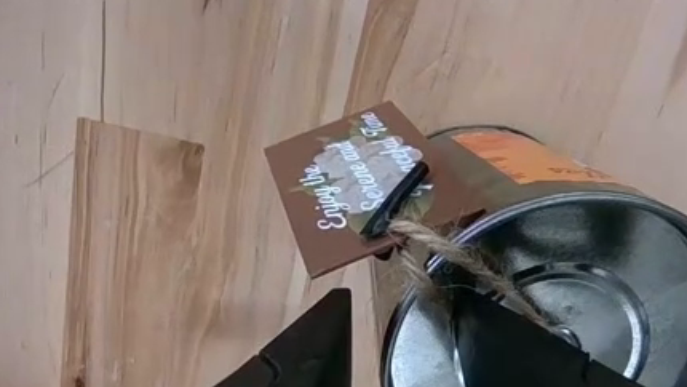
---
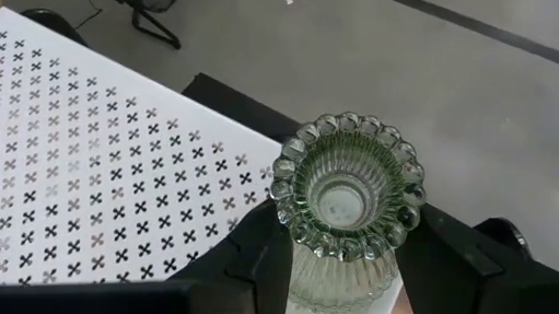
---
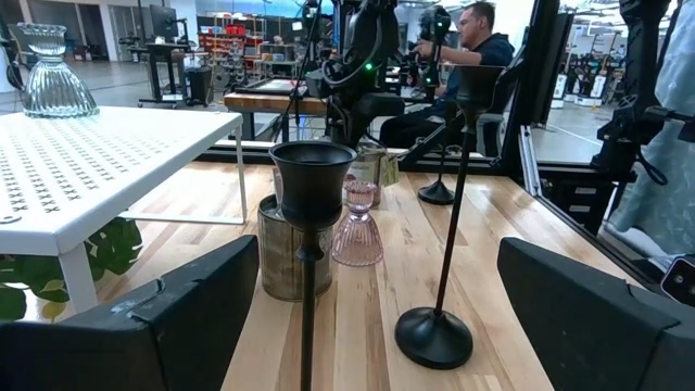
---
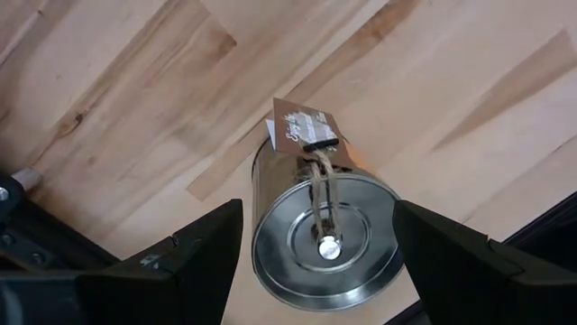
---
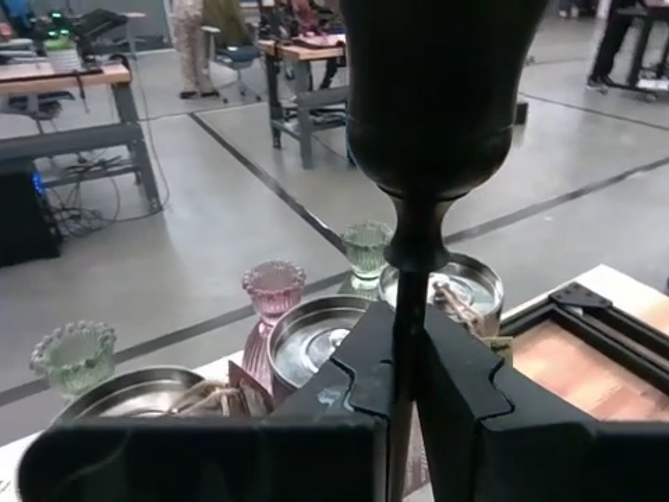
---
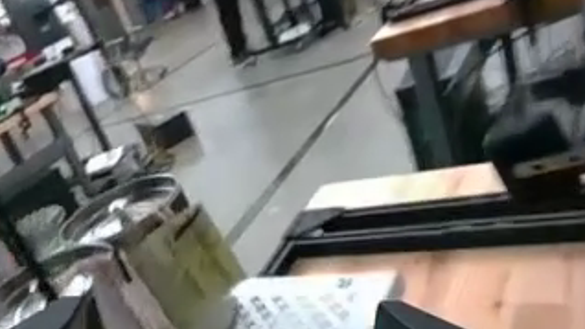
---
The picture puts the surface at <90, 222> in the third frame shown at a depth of 18.6 cm.
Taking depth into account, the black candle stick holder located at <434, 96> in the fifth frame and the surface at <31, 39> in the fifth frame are 320.5 cm apart.
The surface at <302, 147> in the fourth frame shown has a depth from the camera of 12.9 cm.
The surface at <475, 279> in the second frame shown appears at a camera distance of 5.8 cm.
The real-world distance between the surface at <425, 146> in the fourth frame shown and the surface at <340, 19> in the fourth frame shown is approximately 12.6 cm.
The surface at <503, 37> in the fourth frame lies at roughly 22.0 cm from the camera.
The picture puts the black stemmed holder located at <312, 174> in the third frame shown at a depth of 12.2 cm.
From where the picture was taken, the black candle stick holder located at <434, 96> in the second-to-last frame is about 6.8 cm away.
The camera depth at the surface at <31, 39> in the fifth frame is 255.6 cm.
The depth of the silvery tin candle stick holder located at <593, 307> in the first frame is 10.2 cm.
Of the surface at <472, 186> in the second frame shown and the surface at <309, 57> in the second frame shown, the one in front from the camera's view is the surface at <472, 186> in the second frame shown.
